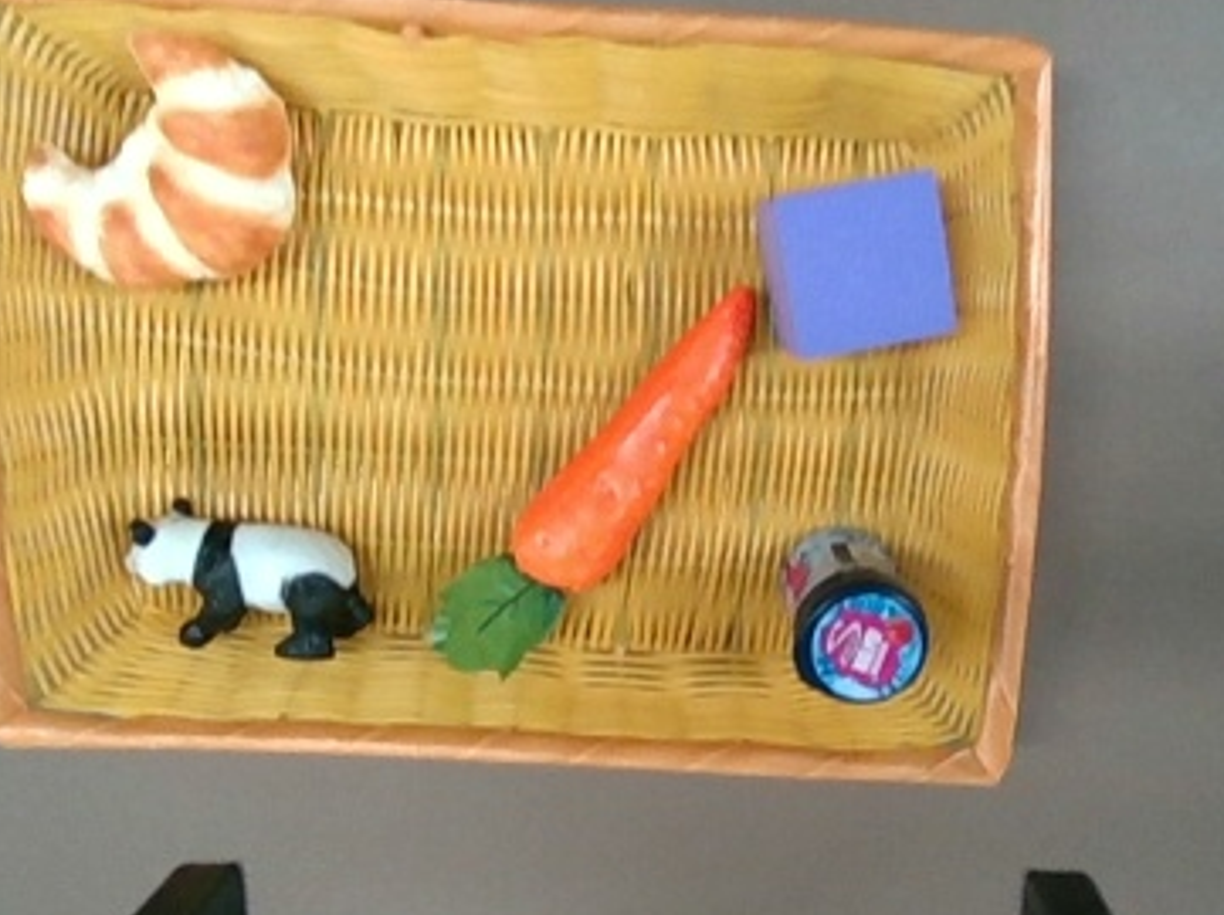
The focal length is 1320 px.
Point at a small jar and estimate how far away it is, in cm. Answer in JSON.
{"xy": [859, 621], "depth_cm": 47.2}
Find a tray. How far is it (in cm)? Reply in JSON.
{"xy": [537, 181], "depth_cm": 52.9}
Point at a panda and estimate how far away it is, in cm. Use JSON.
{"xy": [242, 564], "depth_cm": 51.3}
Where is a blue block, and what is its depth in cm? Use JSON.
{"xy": [859, 269], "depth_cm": 47.7}
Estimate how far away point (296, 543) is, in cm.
51.9
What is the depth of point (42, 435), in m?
0.50
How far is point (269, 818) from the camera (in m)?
0.57
